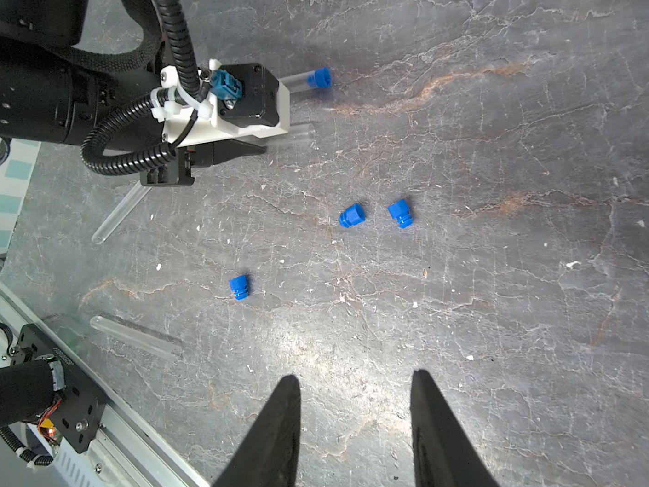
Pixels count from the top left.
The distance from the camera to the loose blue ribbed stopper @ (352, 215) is 26.6 cm.
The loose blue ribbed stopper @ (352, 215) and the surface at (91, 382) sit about 39.4 cm from each other.
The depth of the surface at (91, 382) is 42.2 cm.
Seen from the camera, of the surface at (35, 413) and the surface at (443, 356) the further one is the surface at (35, 413).
